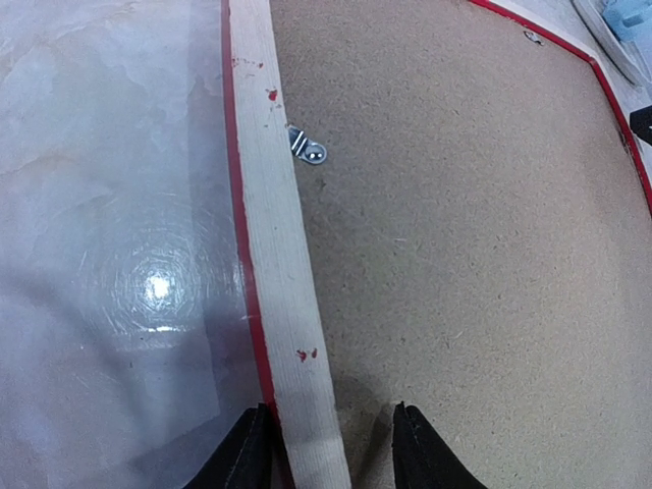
How far into the scene is the surface at column 518, row 213, counting from the camera? (in centimeters)
=> The surface at column 518, row 213 sits about 14.1 cm away.
Going by depth from the camera, is the surface at column 314, row 285 the nearer one relative to the surface at column 607, row 246? Return a boolean.
=> True
For my depth test, please say which of the surface at column 288, row 99 and the surface at column 206, row 362 is the farther object.
=> The surface at column 288, row 99 is farther.
How far from the camera would you say the surface at column 549, row 360 is? (in centimeters)
=> About 12.8 cm from the camera.
